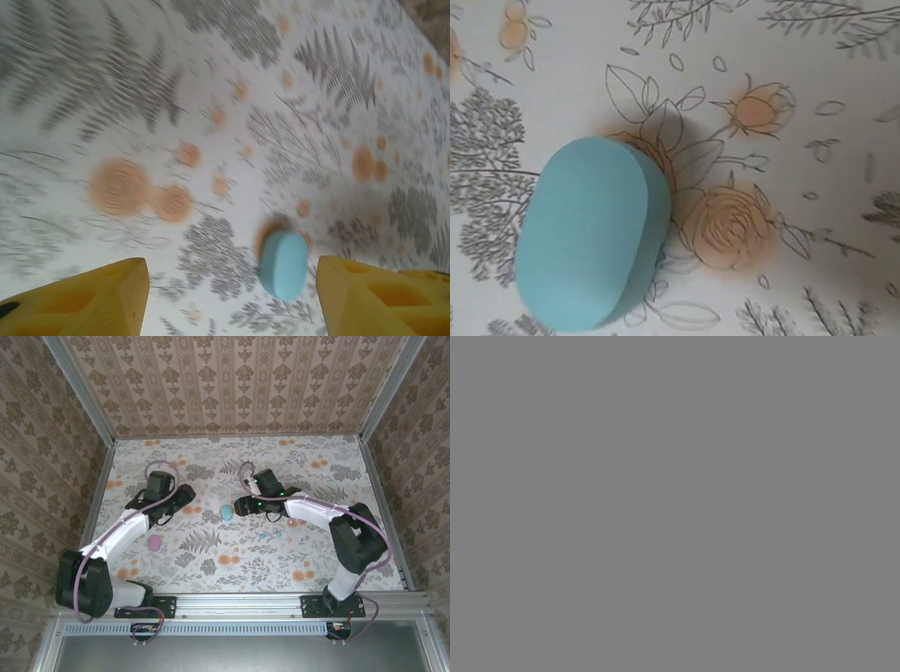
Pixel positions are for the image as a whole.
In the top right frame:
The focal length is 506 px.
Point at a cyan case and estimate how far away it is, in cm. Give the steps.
Location: (593, 233)
Edge pixels: (561, 331), (623, 143)
Apparent size = √((623 - 561)² + (331 - 143)²) = 198 px
Real size ≈ 5.9 cm
Distance from the camera = focal length × real size / apparent size = 506 × 5.9 / 198 = 15.1 cm
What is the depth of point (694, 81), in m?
0.17
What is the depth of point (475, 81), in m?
0.20
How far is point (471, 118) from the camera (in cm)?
19.6
